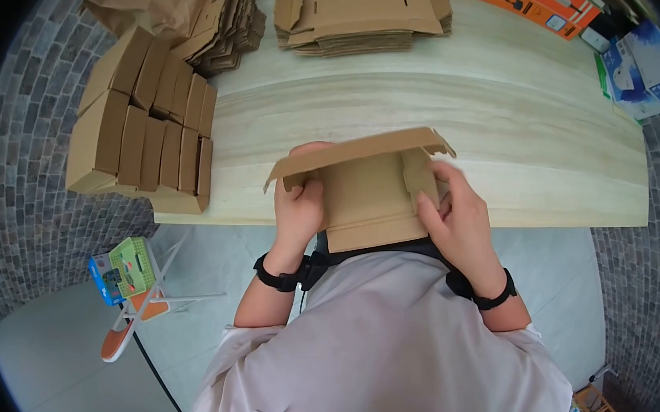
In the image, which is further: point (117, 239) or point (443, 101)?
point (117, 239)

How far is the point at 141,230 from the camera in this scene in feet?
3.869

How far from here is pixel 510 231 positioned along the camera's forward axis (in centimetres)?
93.0

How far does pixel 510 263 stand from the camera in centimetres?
97.6

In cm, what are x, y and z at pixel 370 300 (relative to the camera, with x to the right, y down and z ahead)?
(4.8, 11.6, 28.2)

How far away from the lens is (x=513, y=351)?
18.2 cm

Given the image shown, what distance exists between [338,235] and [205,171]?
256 mm

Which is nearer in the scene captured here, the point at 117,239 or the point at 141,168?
the point at 141,168

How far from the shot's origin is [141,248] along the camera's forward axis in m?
0.852

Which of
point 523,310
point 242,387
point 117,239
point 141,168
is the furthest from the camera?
point 117,239

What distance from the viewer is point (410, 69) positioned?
32.8 cm

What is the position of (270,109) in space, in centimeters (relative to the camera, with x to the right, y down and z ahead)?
(-10.0, -16.2, 38.1)

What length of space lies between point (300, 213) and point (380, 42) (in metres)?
0.283

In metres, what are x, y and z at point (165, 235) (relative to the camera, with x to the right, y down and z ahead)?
(-1.080, 0.172, 1.336)

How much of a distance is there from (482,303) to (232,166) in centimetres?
45.7

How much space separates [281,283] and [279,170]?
18.8cm

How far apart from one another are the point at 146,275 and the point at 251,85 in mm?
953

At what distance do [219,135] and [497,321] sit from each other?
1.821ft

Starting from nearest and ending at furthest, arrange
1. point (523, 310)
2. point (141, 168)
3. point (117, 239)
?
point (141, 168) → point (523, 310) → point (117, 239)

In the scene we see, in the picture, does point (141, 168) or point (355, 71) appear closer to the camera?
point (141, 168)

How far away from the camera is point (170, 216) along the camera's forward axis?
1.411 feet

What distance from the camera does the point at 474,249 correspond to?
253mm

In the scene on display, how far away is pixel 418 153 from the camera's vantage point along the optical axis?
290mm
